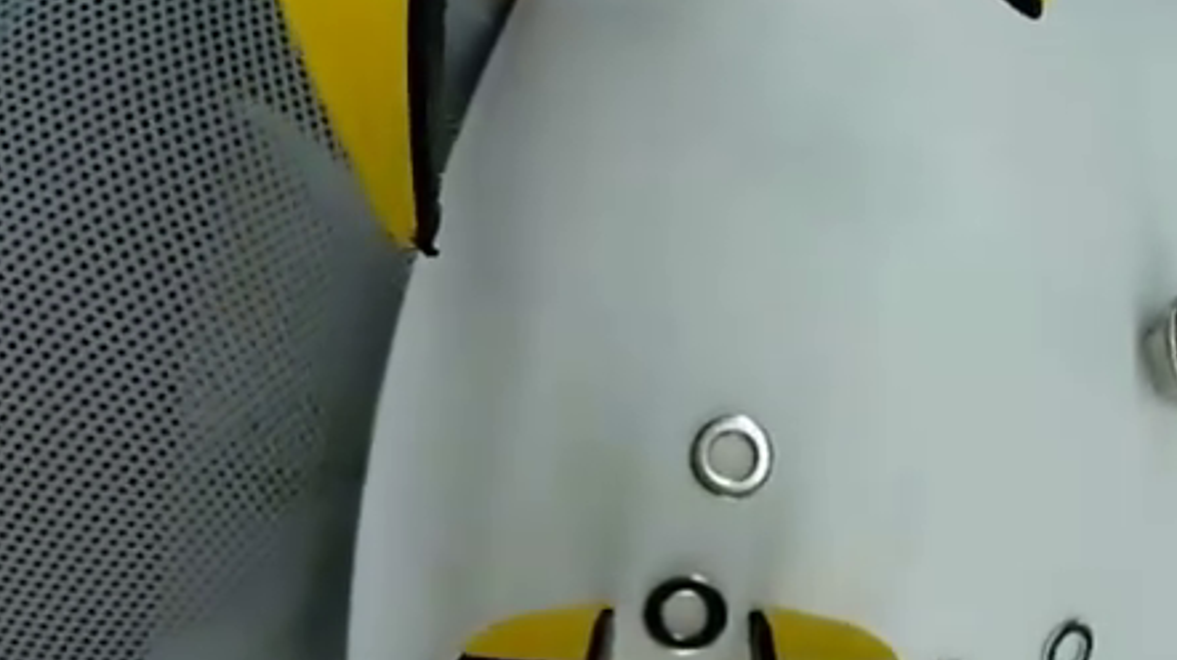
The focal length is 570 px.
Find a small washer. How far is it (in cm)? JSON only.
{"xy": [693, 592], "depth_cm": 12.5}
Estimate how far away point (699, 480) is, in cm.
13.1
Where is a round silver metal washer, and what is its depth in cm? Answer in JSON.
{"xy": [738, 427], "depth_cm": 13.3}
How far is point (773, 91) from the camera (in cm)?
15.3
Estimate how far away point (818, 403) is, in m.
0.13
